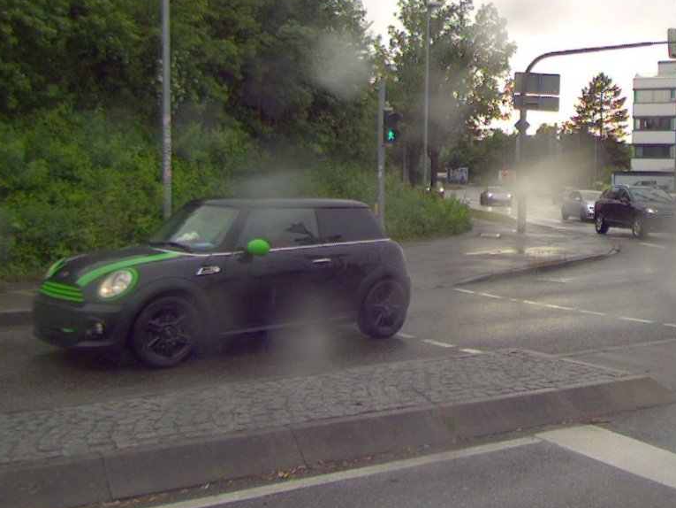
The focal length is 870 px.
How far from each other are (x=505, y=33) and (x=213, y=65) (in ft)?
100.0

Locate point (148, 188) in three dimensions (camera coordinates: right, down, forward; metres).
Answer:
(-3.29, -1.14, 15.98)

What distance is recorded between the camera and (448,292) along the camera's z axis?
12289 mm

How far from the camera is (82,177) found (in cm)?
1566

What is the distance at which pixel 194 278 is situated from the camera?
7.80 m

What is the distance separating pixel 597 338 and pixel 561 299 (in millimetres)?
3143

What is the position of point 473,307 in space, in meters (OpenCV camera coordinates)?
(1.71, 0.64, 10.80)

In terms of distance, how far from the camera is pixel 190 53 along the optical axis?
20.2 metres

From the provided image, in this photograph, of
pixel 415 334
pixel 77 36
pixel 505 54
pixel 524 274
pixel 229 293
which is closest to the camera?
pixel 229 293

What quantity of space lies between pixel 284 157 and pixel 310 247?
525 inches

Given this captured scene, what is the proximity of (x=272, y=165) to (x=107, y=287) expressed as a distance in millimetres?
13688

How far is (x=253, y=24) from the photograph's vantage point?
73.0 feet

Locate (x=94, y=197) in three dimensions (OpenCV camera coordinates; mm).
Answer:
(-3897, -905, 14820)

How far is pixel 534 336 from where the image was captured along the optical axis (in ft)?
28.1

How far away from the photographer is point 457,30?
1795 inches

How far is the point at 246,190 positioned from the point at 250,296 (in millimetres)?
11213

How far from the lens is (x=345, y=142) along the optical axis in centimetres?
3112

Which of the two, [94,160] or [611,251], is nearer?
[94,160]

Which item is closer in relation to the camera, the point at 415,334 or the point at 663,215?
the point at 415,334

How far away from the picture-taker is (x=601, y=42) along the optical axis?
93.8ft

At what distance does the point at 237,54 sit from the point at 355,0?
7.32 metres

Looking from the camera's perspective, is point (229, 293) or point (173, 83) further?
point (173, 83)

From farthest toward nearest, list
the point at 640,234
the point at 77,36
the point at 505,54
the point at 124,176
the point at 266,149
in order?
the point at 505,54, the point at 640,234, the point at 266,149, the point at 77,36, the point at 124,176
